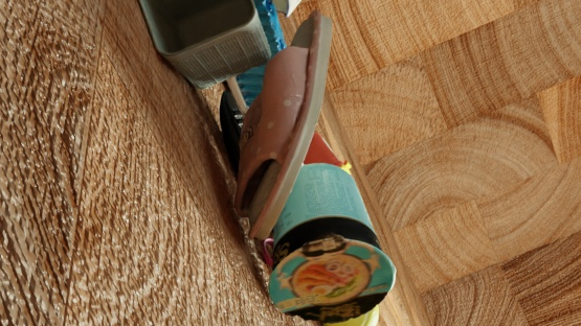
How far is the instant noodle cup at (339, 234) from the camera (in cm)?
87.2
